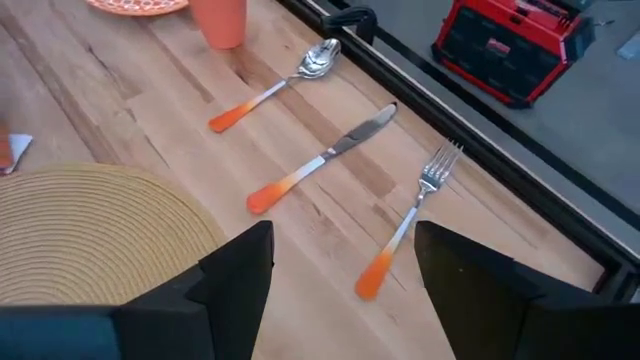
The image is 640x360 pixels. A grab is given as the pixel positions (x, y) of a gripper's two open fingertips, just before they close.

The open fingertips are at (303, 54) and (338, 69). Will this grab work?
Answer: Yes

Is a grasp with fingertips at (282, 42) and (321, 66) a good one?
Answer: No

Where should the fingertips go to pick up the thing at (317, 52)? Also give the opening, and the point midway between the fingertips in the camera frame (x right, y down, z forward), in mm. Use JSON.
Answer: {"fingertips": [[302, 49], [342, 74]], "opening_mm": 70, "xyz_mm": [5, -162, 442]}

